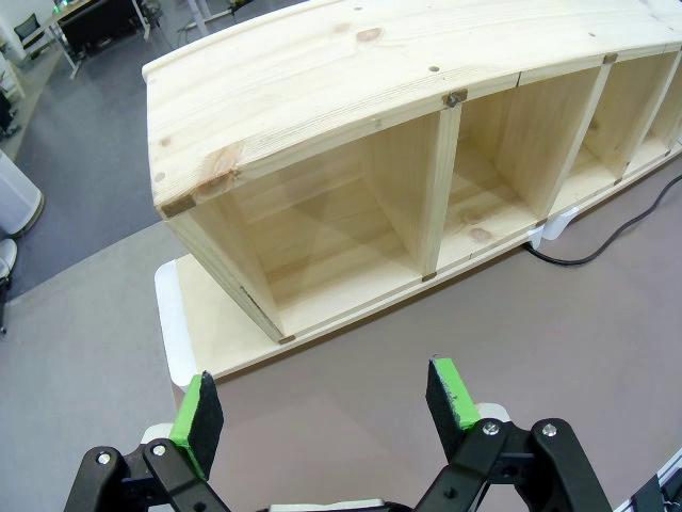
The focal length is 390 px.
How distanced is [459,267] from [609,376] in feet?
0.885

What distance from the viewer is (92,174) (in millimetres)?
1852

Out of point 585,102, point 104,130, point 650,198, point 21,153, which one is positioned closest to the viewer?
point 585,102

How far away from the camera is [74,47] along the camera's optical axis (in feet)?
8.221

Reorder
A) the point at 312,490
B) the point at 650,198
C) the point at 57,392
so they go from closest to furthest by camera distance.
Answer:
the point at 312,490 < the point at 650,198 < the point at 57,392

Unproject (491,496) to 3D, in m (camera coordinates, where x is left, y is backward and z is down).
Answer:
(-0.183, -0.383, 0.284)

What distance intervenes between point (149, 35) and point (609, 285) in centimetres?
361.3

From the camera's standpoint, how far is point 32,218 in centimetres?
176.1

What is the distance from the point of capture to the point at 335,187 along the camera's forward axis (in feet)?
1.784

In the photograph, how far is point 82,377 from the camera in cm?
130.9

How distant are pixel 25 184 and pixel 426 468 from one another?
2.352 metres

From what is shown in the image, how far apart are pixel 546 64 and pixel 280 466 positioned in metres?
0.511

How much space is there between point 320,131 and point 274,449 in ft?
1.297

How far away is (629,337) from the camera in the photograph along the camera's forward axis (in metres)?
0.444

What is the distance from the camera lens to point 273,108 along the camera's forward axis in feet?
0.778

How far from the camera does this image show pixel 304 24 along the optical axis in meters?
0.286

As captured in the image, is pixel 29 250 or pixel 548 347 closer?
pixel 548 347

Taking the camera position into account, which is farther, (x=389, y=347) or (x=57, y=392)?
(x=57, y=392)

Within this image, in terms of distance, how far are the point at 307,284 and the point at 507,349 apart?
0.277m

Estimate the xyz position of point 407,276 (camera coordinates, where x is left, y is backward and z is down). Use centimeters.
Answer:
(-8.2, -47.0, 1.8)

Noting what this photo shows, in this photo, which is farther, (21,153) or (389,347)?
(21,153)

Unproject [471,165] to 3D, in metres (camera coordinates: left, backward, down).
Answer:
(-0.192, -0.534, -0.141)

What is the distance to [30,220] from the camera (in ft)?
5.741
